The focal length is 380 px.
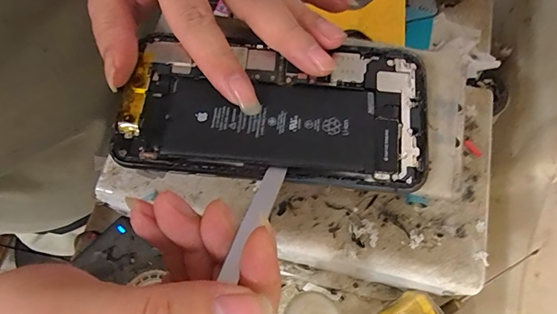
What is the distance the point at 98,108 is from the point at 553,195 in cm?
39.7

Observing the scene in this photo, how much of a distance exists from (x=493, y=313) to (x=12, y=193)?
1.497ft

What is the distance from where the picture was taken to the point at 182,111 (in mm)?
187

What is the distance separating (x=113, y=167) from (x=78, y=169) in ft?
0.44

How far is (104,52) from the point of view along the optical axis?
188 millimetres

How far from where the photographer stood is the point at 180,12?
0.18m

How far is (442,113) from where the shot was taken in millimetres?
190

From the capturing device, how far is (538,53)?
382mm

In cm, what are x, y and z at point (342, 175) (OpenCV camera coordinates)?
(3.0, 0.8, 17.3)

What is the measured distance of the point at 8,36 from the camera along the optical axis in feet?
0.89

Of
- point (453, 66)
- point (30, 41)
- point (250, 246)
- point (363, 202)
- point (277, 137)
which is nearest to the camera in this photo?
point (250, 246)

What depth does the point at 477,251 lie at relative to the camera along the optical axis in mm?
215

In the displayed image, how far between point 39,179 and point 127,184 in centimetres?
15.7

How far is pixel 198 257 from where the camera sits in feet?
0.51

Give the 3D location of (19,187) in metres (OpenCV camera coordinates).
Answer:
(-0.228, 0.027, 0.332)

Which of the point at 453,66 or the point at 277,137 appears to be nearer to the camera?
the point at 277,137

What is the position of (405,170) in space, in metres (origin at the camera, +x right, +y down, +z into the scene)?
(0.058, 0.006, 0.173)

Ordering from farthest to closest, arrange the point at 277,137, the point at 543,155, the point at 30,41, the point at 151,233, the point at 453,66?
the point at 543,155 → the point at 30,41 → the point at 453,66 → the point at 277,137 → the point at 151,233

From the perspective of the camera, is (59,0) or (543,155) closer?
(59,0)

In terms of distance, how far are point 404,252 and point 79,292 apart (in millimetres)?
168

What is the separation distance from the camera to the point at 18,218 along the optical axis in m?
0.36

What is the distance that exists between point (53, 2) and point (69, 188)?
16.5 centimetres

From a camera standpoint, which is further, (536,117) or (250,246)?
(536,117)
